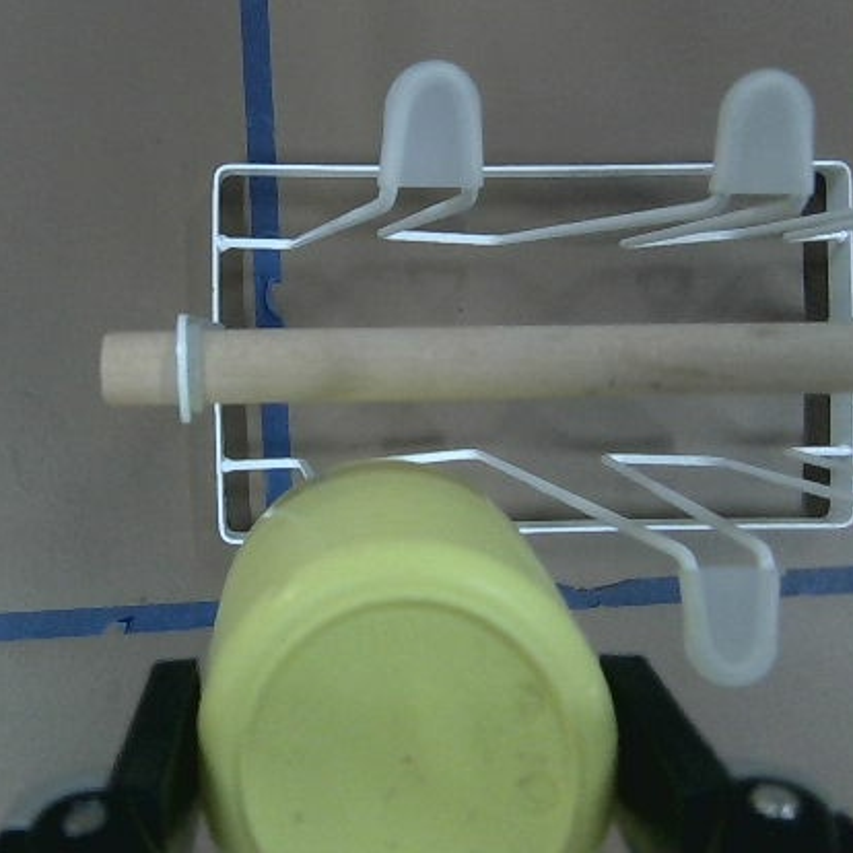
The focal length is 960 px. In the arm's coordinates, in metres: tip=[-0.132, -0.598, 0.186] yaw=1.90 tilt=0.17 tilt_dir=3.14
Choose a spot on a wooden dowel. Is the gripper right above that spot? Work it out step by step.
Wooden dowel: pixel (528, 365)
Spot straight below the gripper: (396, 703)
Gap right in the picture ~ 0.027 m
Gap up in the picture ~ 0.057 m
Picture right, in the arm's axes = (cos(yaw), sin(yaw)) = (cos(1.90), sin(1.90)) = (-0.323, 0.946)
Picture up, in the arm's axes = (-sin(yaw), cos(yaw)) = (-0.946, -0.323)
Move = gap right * picture right + gap up * picture up = 0.027 * (-0.323, 0.946) + 0.057 * (-0.946, -0.323) = (-0.063, 0.007) m
Goal = tip + move = (-0.132, -0.598) + (-0.063, 0.007) = (-0.195, -0.591) m
Length of the move = sqrt((-0.063)**2 + 0.007**2) = 0.063 m
Lined up (within 0.02 m)? 0.063 >= 0.02, so no
